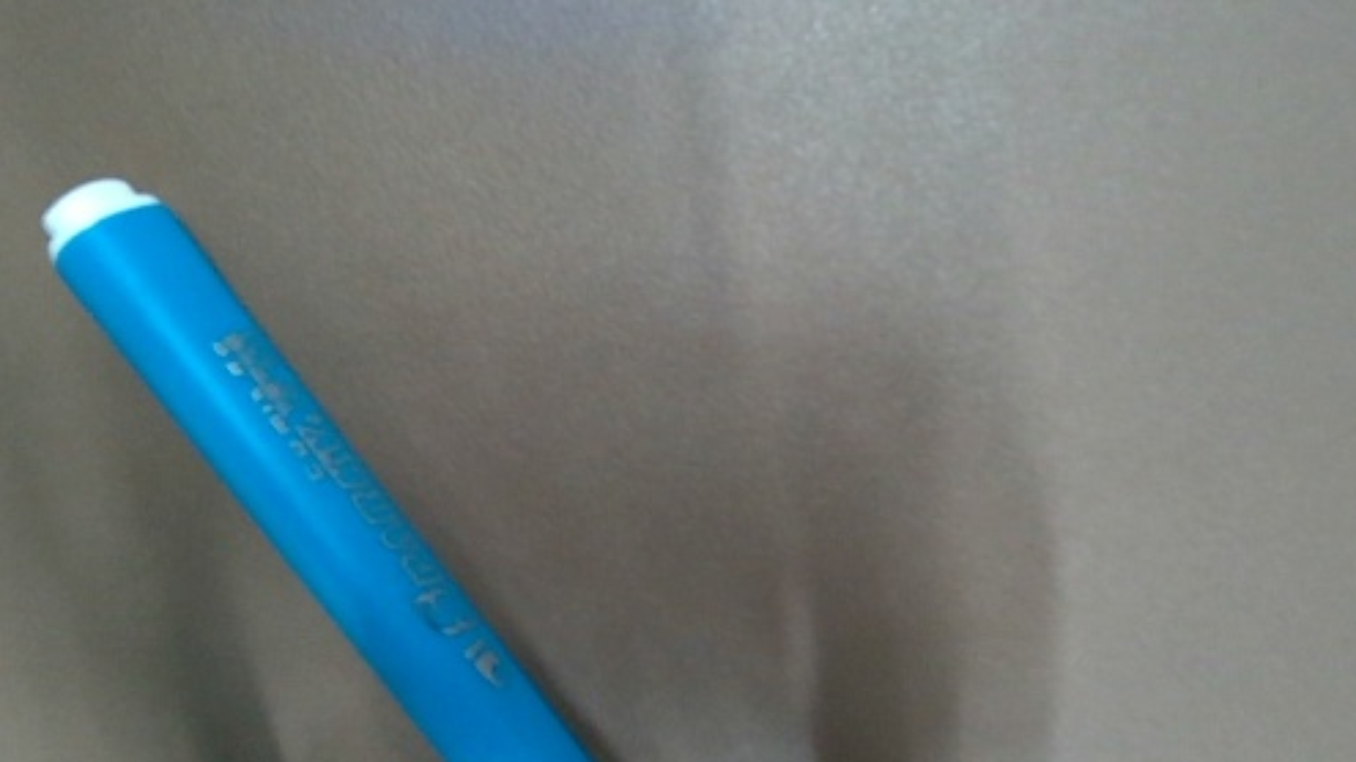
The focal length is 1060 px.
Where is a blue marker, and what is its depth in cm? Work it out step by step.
Pixel: (124, 253)
Edges: (352, 640), (445, 569)
Size in the image = sqrt((445 - 352)^2 + (640 - 569)^2) = 117 px
Real size: about 1.4 cm
Depth = focal length * real size / size in the image = 1060 * 1.4 / 117 = 12.7 cm
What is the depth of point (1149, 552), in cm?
13.4
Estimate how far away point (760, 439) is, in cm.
13.4
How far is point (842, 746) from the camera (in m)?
0.141
